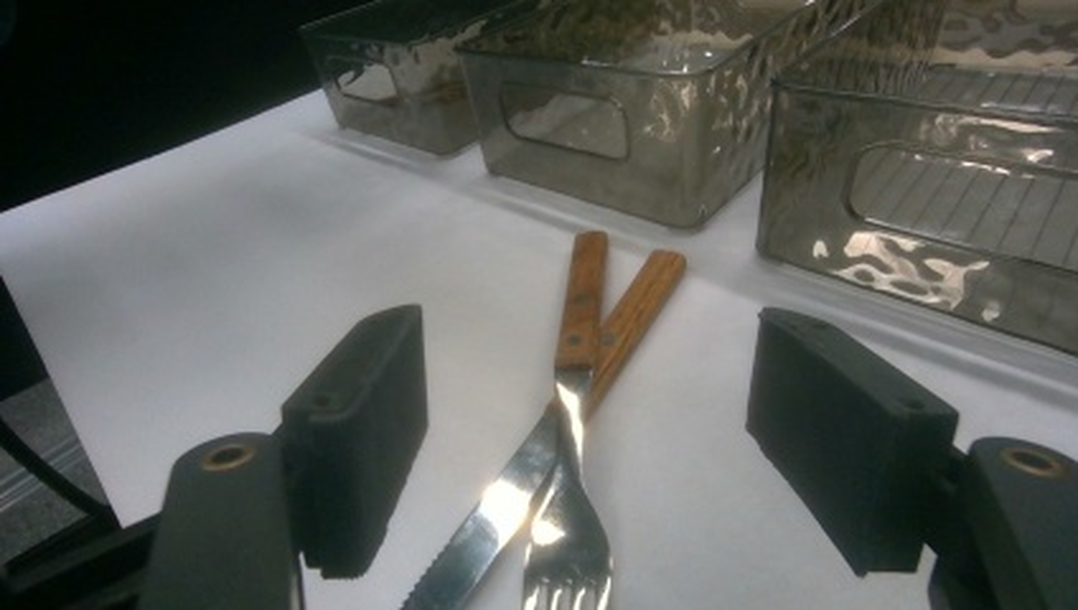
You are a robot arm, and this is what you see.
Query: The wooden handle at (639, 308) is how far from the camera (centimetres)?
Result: ~21.9 centimetres
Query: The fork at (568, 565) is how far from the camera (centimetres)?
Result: ~15.3 centimetres
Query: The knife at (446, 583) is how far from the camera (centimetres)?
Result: ~15.0 centimetres
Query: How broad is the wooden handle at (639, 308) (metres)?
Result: ~0.016 metres
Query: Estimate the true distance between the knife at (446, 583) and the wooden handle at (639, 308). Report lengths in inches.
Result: ~4.7 inches
